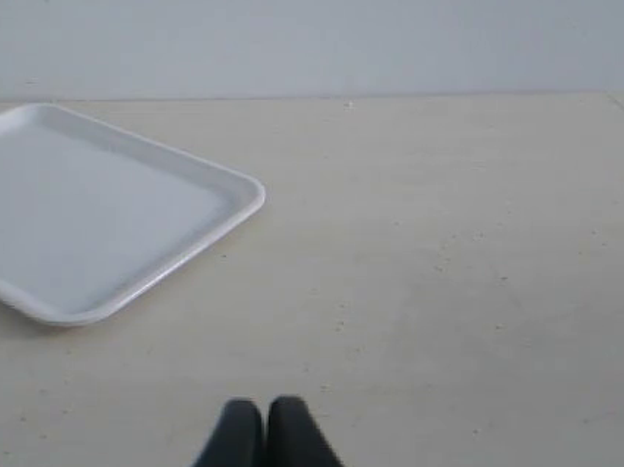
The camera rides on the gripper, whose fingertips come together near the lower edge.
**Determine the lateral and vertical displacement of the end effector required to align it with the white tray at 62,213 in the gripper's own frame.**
Left: 14 cm, down: 7 cm

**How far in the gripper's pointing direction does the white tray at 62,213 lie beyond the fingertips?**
38 cm

